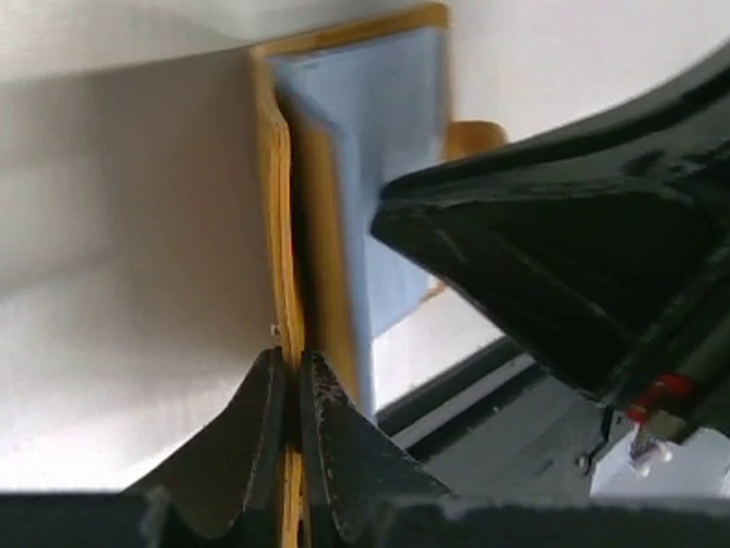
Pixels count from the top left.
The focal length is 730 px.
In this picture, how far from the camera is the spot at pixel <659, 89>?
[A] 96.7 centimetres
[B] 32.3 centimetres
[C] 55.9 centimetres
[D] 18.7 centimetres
D
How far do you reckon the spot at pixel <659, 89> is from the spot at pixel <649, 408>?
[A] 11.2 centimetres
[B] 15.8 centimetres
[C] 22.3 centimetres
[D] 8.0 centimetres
D
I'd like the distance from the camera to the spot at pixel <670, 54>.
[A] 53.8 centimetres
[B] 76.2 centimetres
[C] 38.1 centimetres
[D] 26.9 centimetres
C
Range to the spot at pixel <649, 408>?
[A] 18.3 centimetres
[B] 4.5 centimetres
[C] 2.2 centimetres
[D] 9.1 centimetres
A
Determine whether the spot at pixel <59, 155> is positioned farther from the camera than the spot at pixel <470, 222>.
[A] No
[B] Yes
A
